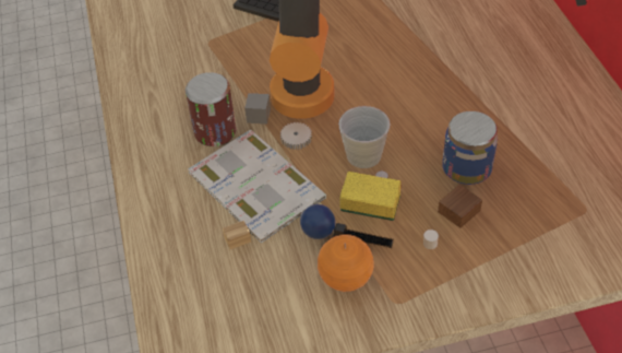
Question: How far into the scene is pixel (x=370, y=266), counting from the camera? [feet] Tell me briefly.
Answer: Pixel (x=370, y=266) is at a depth of 4 feet.

Question: please estimate depth for pixel (x=366, y=108)
[feet] Answer in a sentence.
Answer: Seen from the camera, pixel (x=366, y=108) lies at a depth of 5 feet.

Question: Guess how far pixel (x=385, y=120) is from the lens. [feet] Tell me briefly.
Answer: The distance from the camera to pixel (x=385, y=120) is 5 feet.

Question: Depth to the jar at (x=469, y=148), please. [feet] Answer in a sentence.
Answer: Along the camera's viewing axis, the jar at (x=469, y=148) is 4 feet out.

Question: Report the depth value at the can at (x=211, y=109). [feet] Answer in a sentence.
Answer: As far as I can tell, the can at (x=211, y=109) is 5 feet from the camera.

